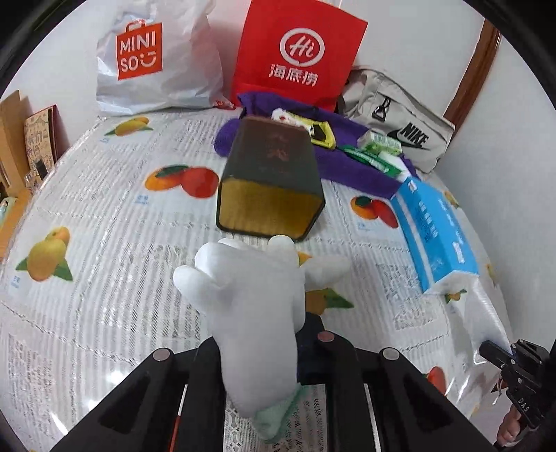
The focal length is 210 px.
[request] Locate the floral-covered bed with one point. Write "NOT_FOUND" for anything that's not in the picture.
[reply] NOT_FOUND
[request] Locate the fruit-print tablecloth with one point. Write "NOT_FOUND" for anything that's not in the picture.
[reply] <104, 216>
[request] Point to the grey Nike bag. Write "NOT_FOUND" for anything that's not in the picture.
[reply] <400, 122>
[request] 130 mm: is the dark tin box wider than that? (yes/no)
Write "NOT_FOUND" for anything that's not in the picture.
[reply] no
